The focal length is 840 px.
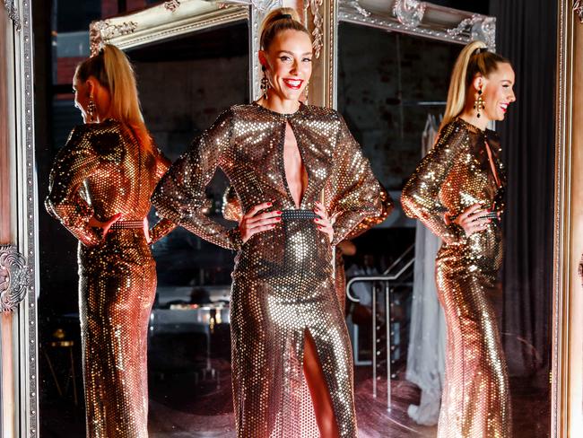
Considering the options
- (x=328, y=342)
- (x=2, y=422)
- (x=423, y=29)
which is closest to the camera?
(x=328, y=342)

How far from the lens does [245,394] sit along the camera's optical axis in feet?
9.91

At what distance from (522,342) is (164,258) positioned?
1944 millimetres

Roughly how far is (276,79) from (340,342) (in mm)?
1001

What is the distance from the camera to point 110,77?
3613 millimetres

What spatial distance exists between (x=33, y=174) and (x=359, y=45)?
66.8 inches

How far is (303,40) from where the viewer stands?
312 centimetres

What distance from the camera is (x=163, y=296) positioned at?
3873 mm

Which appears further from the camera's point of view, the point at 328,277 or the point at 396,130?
the point at 396,130

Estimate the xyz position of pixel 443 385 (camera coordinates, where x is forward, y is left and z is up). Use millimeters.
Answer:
(4207, -766, -838)

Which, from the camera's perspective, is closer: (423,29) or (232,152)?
(232,152)

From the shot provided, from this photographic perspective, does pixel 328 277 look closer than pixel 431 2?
Yes

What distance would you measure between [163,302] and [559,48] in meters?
2.38

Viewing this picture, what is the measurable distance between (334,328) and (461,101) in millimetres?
1458

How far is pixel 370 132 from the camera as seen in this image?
4305 millimetres

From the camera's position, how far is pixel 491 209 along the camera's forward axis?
3.83m

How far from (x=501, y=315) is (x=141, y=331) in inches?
74.7

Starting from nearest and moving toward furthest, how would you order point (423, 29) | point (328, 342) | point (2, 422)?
point (328, 342) → point (2, 422) → point (423, 29)

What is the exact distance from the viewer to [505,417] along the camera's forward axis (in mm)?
3832

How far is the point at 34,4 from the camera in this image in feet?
11.9

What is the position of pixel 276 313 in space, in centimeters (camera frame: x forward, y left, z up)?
(300, 5, -34)

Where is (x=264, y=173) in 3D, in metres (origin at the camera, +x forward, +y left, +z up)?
(3.09, 0.10, 0.17)

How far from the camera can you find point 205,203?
3.23 meters
